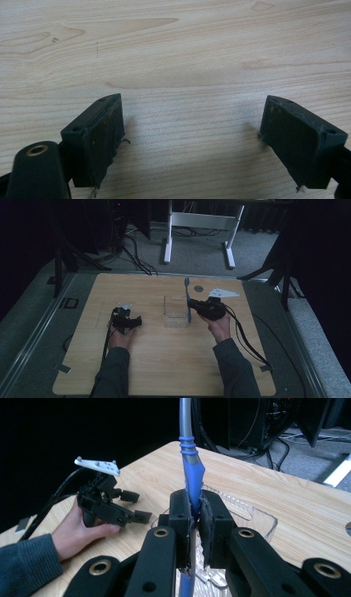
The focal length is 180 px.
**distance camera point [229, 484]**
about 41.3cm

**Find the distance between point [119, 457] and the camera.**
about 116.7cm

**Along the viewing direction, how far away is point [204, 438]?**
about 156.9cm

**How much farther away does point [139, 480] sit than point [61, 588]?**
about 20.9cm

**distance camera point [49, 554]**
about 28.9cm

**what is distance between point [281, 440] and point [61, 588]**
about 206.2cm

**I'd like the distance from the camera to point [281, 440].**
about 177.4cm

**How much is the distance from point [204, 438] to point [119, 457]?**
about 77.7cm

